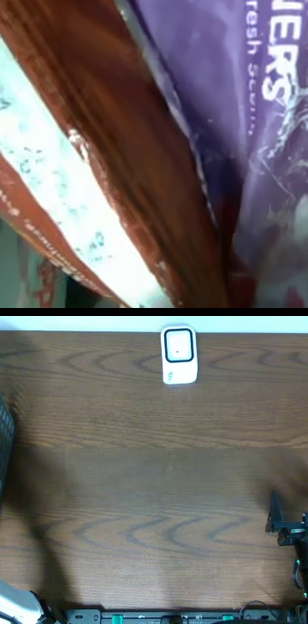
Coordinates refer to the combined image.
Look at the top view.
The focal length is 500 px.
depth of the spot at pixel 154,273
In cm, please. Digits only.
8.0
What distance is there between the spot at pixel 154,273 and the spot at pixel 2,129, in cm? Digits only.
3.3
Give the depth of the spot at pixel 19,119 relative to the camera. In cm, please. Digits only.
7.9
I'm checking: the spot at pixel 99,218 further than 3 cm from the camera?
Yes
